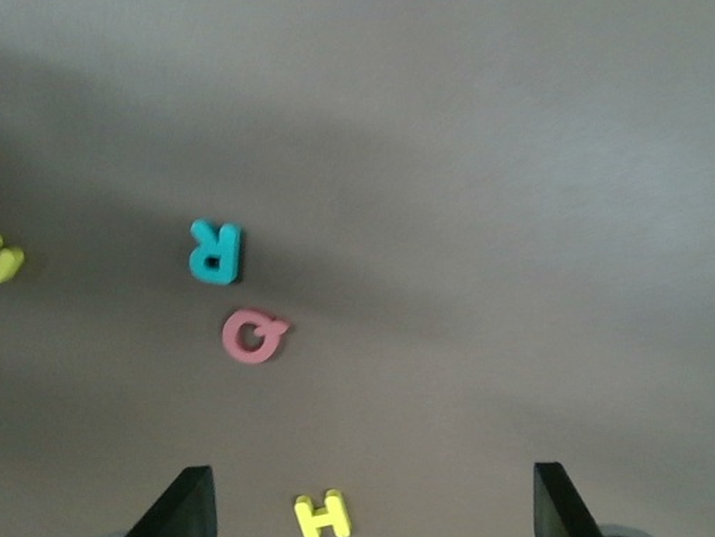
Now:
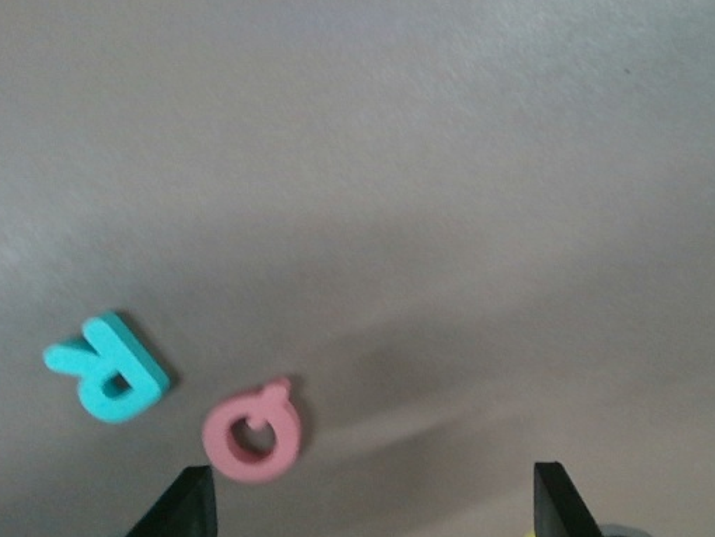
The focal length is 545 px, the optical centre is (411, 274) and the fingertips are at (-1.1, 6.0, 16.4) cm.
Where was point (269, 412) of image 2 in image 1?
[269, 332]
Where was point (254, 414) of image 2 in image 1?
[261, 327]
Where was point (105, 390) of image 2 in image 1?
[205, 260]
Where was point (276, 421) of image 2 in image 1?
[269, 339]
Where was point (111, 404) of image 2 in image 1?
[202, 269]
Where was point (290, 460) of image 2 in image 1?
[259, 362]
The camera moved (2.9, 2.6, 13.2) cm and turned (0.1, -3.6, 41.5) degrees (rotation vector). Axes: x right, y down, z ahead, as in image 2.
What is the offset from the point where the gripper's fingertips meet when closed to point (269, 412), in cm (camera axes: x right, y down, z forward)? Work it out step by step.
Match in image 1: (269, 332)
Lens distortion: small
With the camera's turn undone = (269, 332) rotated by (-0.1, 3.6, -41.5) degrees = (375, 399)
Parallax in x = 375 - 269 = 106 px
Pixels from centre = 375 - 411 = -36 px
Depth = (focal length × move right - pixels from centre × move ahead) / parallax = (545 × 2.9 - (-36) × 13.2) / 106 = (1580.5 - (-475.2)) / 106 = 2055.7 / 106 = 19.4 cm
Right of the camera = (x - centre x) × depth / focal length = (269 - 411) × 19.4 / 545 = -5.1 cm
Down from the camera = (y - centre y) × depth / focal length = (412 - 274) × 19.4 / 545 = 4.9 cm
Offset = (right, down, depth) - fingertips = (-5.1, 4.9, 19.4) - (-1.1, 6.0, 16.4) = (-4.0, -1.1, 3.0) cm
If I closed now, would that point be between the fingertips? no
